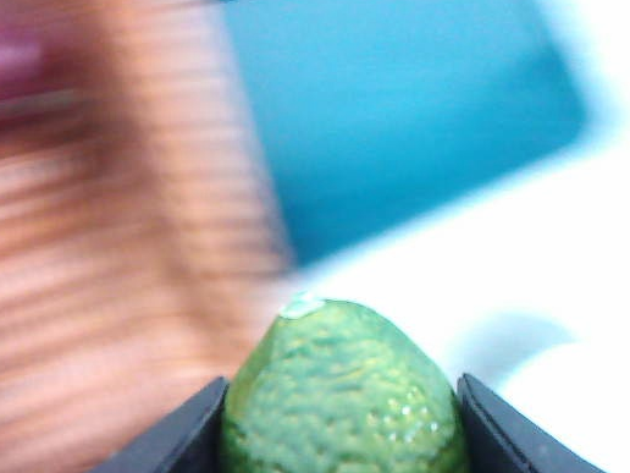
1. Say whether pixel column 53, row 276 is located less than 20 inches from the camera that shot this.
Yes.
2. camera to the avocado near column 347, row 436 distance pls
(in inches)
Around 3.7 inches.
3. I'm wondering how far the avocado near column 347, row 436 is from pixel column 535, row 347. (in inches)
They're about 9.4 inches apart.
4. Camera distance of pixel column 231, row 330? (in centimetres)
Its depth is about 23.2 centimetres.
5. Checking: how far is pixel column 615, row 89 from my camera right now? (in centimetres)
That's 35.2 centimetres.
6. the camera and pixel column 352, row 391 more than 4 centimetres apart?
Yes.
